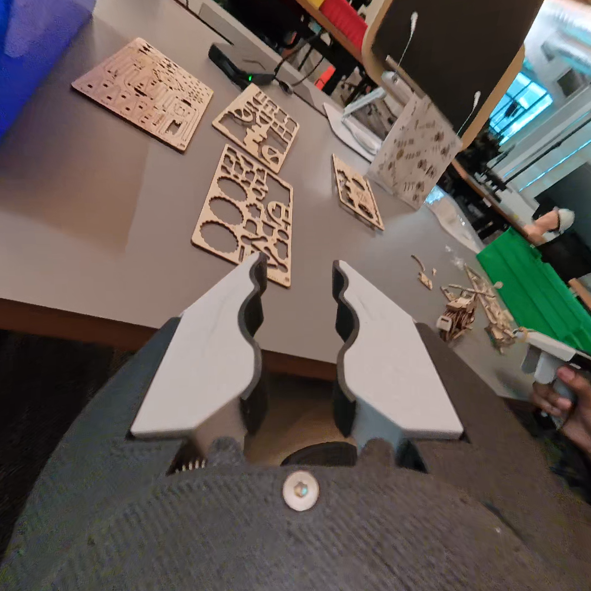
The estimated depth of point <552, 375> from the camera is 0.38 m.
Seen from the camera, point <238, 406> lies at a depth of 0.07 m.
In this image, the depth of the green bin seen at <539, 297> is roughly 0.64 m.
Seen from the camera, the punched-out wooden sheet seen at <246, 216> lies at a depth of 0.28 m.
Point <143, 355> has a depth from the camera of 0.08 m.
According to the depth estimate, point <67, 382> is 0.75 m from the camera.
